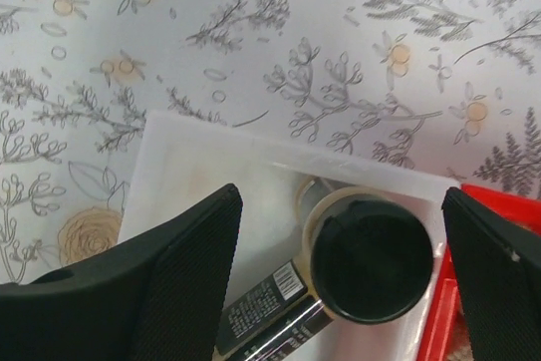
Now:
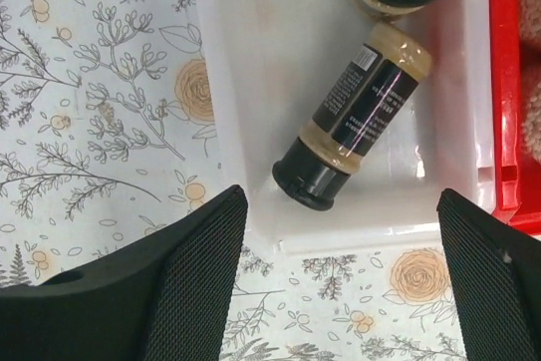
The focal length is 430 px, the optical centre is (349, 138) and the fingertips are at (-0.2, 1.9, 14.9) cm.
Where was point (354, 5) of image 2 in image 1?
[292, 206]
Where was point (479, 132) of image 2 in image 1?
out of view
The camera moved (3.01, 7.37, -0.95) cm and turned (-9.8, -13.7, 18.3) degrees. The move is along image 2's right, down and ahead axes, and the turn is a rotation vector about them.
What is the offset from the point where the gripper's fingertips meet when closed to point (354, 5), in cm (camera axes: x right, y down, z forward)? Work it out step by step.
Same point in image 1: (292, 206)
Lens distortion: small
Corrected for the turn = (292, 206) rotated by (9.8, 13.7, -18.3) degrees = (406, 131)
Shift in y = 131 - 5 = 126 px
Pixels from centre = 131 - 138 = -7 px
Depth = (focal length * move down - pixels from centre * move ahead) / shift = (430 * 7.37 - (-7) * (-0.95)) / 126 = (3169.1 - 6.65) / 126 = 3162.45 / 126 = 25.1 cm
Right of the camera = (x - centre x) * depth / focal length = (354 - 349) * 25.1 / 430 = 0.3 cm
Down from the camera = (y - centre y) * depth / focal length = (5 - 138) * 25.1 / 430 = -7.8 cm
Offset = (right, down, depth) - fingertips = (0.3, -7.8, 25.1) - (-0.2, 1.9, 14.9) = (0.5, -9.7, 10.2) cm
If I closed now, would that point be between the fingertips? no
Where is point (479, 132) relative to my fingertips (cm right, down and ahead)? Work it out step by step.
Same point in image 1: out of view, so can't triangulate
Estimated depth: about 18.7 cm
Right of the camera = (x - centre x) * depth / focal length = (479 - 349) * 18.7 / 430 = 5.7 cm
Down from the camera = (y - centre y) * depth / focal length = (132 - 138) * 18.7 / 430 = -0.3 cm
Offset = (right, down, depth) - fingertips = (5.7, -0.3, 18.7) - (-0.2, 1.9, 14.9) = (5.9, -2.2, 3.8) cm
If I closed now, would that point be between the fingertips? no
